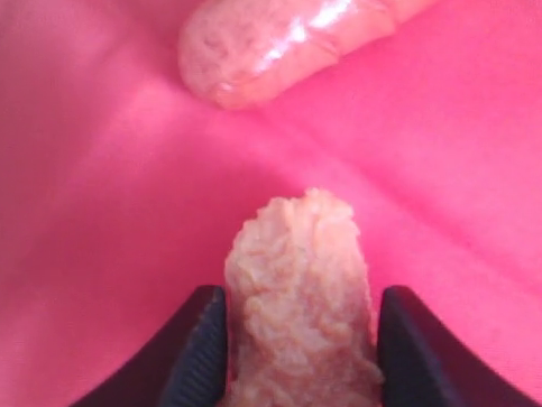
farther one between point (x=233, y=136) and point (x=411, y=390): point (x=233, y=136)
lens-to-point (x=481, y=81) distance: 13.1 centimetres
depth offset point (x=468, y=38) relative to point (x=374, y=403): 2.9 centimetres
camera-to-point (x=340, y=229) distance: 11.3 centimetres
depth to point (x=536, y=275): 12.8 centimetres
